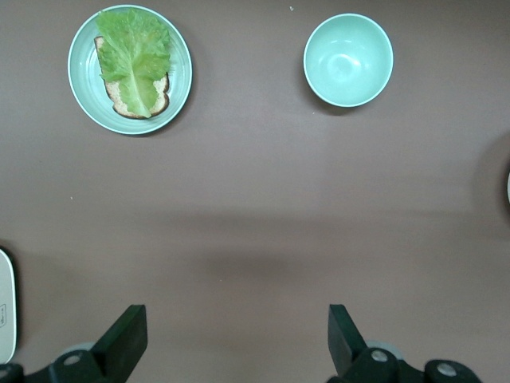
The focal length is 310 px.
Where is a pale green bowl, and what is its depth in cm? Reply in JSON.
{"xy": [349, 59], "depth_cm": 49.7}
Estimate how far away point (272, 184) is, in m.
0.534
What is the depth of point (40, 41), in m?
0.508
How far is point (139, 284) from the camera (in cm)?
55.9
